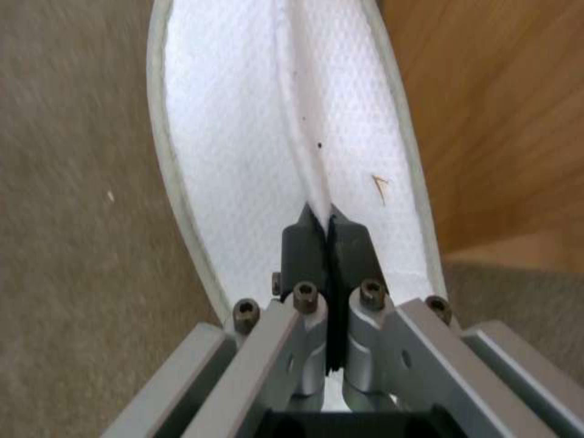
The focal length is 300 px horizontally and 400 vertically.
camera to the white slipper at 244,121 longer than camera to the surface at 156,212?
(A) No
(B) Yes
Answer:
A
